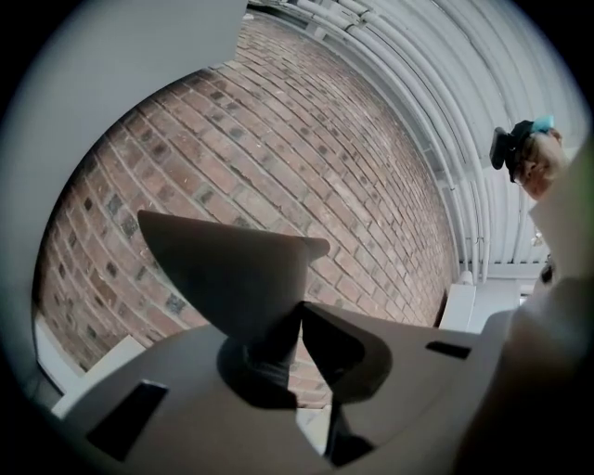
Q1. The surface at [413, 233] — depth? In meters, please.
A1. 0.632

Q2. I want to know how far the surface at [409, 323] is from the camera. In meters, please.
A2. 0.617

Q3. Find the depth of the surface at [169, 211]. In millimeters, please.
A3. 237

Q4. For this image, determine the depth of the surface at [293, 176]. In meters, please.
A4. 0.363

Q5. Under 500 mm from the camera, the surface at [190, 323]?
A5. Yep.

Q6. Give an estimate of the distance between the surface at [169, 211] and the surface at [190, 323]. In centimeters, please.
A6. 24.8

